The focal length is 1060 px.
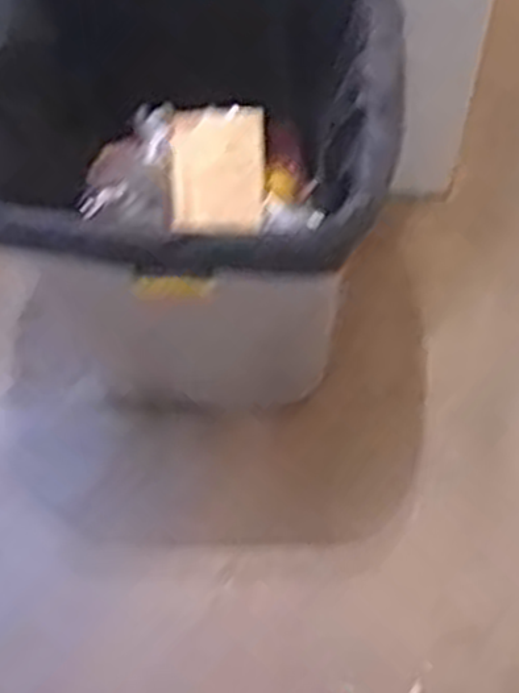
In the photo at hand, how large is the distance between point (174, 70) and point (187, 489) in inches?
19.89

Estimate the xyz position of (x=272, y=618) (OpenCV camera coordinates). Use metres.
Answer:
(0.017, 0.323, 1.283)

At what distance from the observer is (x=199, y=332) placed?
133.7 cm

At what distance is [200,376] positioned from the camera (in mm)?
1344

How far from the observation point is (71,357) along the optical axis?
1380 mm

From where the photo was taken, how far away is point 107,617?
1293 mm

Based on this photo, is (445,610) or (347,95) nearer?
(347,95)

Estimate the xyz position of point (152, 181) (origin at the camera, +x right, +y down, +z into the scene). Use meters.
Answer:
(-0.125, -0.196, 1.268)

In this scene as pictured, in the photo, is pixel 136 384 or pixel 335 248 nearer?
pixel 335 248

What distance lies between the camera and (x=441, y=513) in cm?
132.6

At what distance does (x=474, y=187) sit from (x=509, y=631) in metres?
0.617

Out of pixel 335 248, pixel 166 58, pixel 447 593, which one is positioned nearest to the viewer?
pixel 335 248

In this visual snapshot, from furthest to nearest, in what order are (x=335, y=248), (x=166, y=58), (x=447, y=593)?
(x=447, y=593), (x=166, y=58), (x=335, y=248)

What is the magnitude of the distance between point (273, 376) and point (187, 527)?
0.697ft

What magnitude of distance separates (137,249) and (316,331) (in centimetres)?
42.4

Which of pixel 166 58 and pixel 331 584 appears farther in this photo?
pixel 331 584

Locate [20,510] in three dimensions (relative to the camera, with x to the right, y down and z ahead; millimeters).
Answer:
(-290, 200, 1354)

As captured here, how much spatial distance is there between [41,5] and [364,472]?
2.184 feet

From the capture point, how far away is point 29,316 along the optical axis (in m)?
1.391

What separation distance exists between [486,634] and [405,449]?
248 mm

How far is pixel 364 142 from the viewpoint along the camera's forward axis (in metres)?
0.995

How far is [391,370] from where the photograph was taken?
54.49 inches

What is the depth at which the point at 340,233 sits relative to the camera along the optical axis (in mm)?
951
